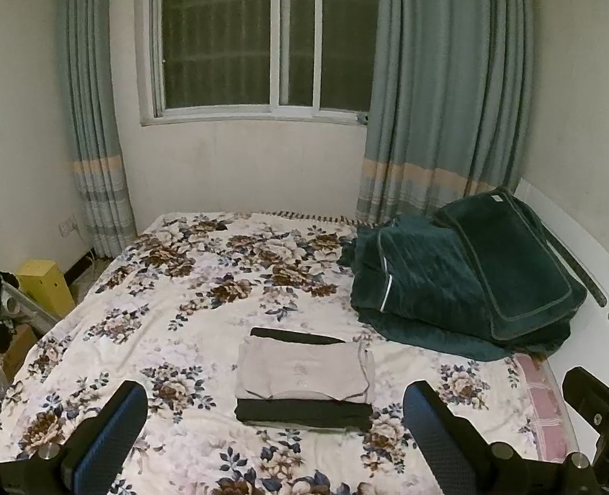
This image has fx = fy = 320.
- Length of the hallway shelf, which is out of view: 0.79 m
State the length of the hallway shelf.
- 0.79 m
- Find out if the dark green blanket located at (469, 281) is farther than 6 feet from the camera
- no
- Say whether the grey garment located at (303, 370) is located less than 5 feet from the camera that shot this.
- yes
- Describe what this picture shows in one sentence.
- Folded garments lie on a bed with a floral cover, next to dark green bedding, with a curtained window behind and dark gripper fingers in the foreground.
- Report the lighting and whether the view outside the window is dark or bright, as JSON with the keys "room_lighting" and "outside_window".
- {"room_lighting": "dim indoor light", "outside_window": "dark"}
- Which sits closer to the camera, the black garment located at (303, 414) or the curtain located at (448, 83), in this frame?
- the black garment
